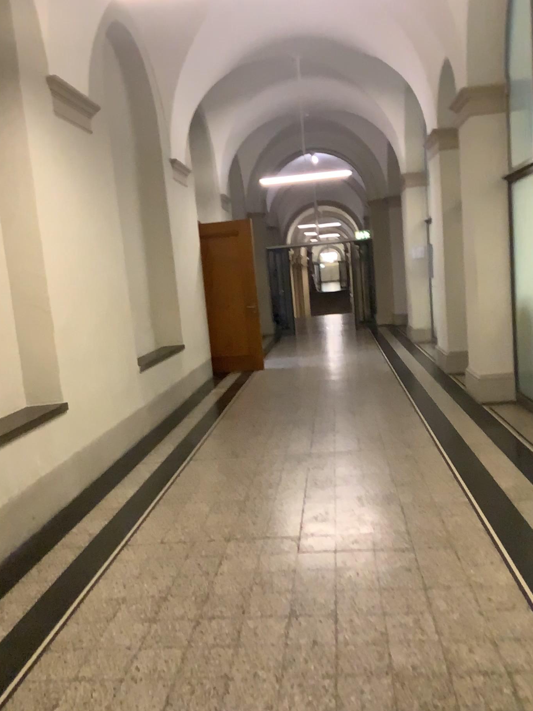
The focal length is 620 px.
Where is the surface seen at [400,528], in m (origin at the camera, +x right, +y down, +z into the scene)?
(0.75, 0.96, 3.45)

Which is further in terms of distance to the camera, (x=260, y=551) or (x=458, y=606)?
(x=260, y=551)

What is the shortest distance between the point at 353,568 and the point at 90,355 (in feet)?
9.11

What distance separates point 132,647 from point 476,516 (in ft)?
6.65

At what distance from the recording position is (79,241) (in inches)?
192

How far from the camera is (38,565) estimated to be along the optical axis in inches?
134

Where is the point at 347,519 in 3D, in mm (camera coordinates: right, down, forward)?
(479, 963, 3641)

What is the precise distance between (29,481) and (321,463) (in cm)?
208

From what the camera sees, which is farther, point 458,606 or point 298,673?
point 458,606

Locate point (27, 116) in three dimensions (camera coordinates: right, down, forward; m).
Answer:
(-1.65, -1.65, 4.31)

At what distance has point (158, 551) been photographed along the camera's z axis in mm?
3425

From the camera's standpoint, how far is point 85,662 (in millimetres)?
2460

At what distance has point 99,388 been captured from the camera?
4968 millimetres

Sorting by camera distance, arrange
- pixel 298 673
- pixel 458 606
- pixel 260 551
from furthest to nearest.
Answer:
pixel 260 551, pixel 458 606, pixel 298 673

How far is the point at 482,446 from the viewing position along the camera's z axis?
475 centimetres

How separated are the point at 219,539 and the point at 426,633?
1.39 metres

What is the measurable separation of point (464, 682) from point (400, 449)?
2.84 m

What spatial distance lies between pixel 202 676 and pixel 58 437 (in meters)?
2.43

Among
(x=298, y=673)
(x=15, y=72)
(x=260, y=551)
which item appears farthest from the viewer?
(x=15, y=72)

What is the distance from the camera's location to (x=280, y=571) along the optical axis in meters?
3.06

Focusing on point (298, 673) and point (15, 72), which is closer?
point (298, 673)

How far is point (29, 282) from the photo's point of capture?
4345 mm

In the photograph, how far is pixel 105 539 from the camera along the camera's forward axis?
3.66 meters
